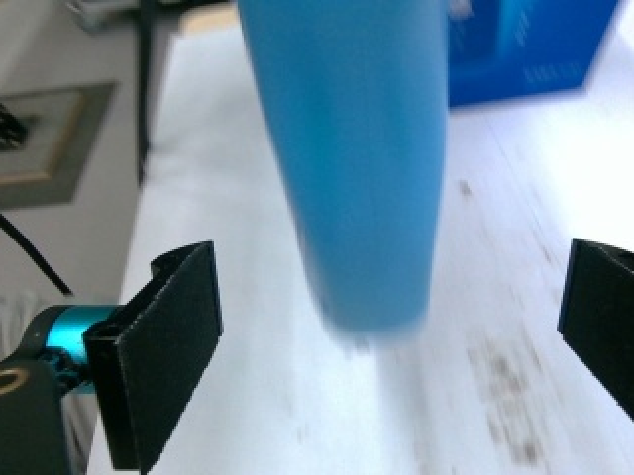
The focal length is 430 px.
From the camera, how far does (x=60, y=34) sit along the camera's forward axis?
7.167 ft

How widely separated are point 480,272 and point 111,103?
181.7 centimetres

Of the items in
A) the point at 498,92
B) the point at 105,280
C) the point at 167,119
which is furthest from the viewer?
the point at 105,280

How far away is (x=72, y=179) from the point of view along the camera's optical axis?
1.514 m

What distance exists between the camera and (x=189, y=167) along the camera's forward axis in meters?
0.383

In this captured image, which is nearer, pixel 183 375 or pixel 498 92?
pixel 183 375

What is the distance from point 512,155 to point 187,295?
12.46 inches

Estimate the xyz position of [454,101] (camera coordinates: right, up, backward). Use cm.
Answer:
(11.7, 11.5, -35.8)

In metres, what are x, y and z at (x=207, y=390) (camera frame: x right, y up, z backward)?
(-0.065, -0.092, -0.262)

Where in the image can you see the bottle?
[351,149]

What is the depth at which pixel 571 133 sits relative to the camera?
0.336 metres

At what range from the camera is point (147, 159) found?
0.399 meters

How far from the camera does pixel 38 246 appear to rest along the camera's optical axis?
1.349m

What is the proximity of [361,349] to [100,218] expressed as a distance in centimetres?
132.5

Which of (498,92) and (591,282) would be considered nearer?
(591,282)

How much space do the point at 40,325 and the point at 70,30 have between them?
2.642 m

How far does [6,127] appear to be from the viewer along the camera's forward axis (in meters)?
1.626

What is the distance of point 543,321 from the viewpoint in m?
0.252
